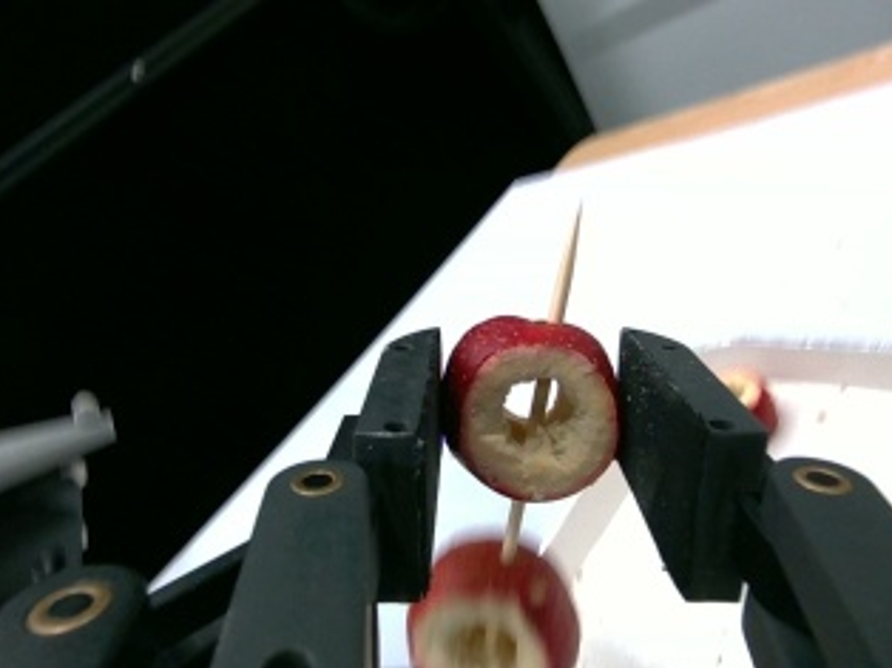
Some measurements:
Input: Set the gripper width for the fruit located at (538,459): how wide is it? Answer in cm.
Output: ~2.3 cm.
